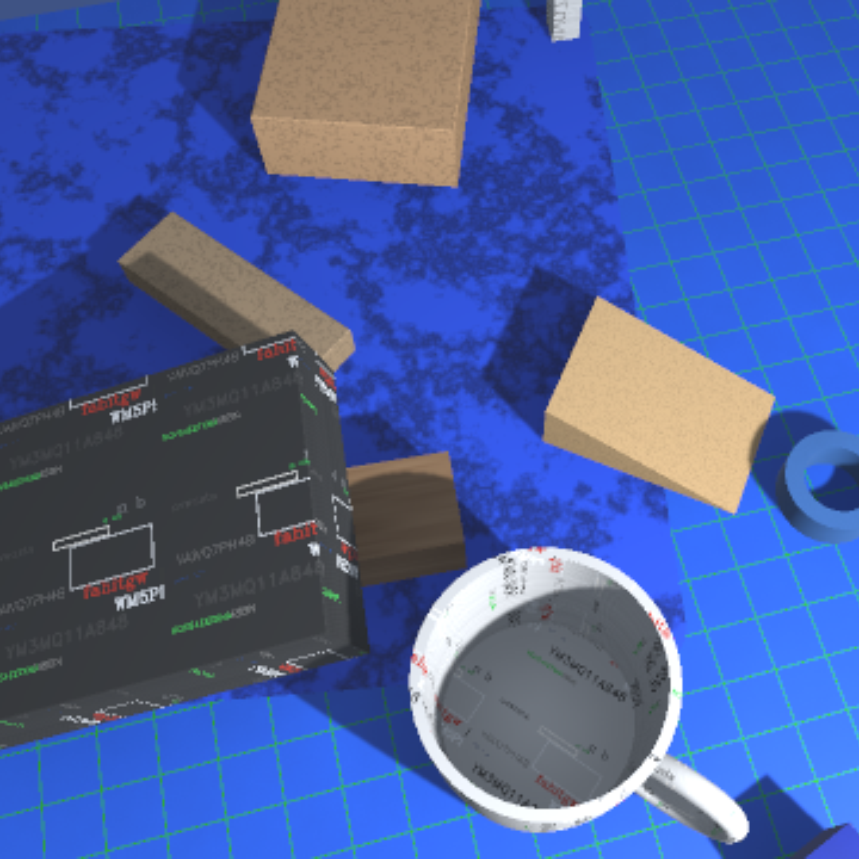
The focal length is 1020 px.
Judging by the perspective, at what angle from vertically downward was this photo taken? 26 deg
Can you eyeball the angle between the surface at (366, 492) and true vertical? 90 deg
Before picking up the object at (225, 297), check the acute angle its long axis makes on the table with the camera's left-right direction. 38 deg
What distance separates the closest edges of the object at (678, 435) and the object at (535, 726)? 7.8 centimeters
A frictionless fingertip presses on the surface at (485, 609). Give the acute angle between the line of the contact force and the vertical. 88 deg
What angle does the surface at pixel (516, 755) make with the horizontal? 0 deg
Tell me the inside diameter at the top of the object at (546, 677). 8.7 centimeters
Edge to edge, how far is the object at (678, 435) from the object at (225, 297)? 10.6 centimeters
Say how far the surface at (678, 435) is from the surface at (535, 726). 15.0 centimeters
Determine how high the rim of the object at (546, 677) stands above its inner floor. 8.0 centimeters
